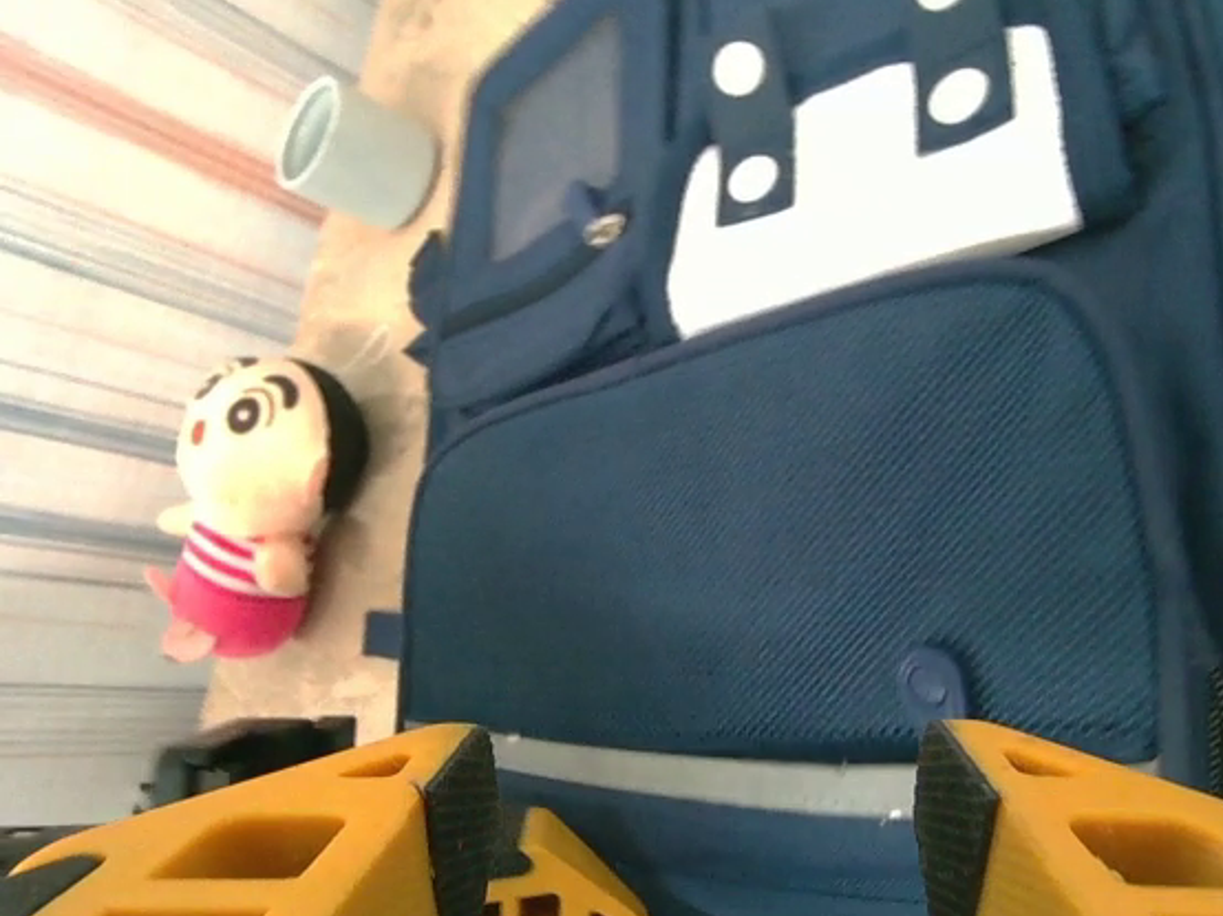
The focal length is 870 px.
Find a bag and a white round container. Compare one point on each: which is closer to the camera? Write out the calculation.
Bag: at (899, 349), depth ≈ 18.4 cm
White round container: at (360, 157), depth ≈ 52.6 cm
Compare the depths: 18.4 < 52.6
Answer: bag
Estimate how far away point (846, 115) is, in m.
0.23
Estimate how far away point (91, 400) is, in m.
0.60
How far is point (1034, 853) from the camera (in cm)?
6.5
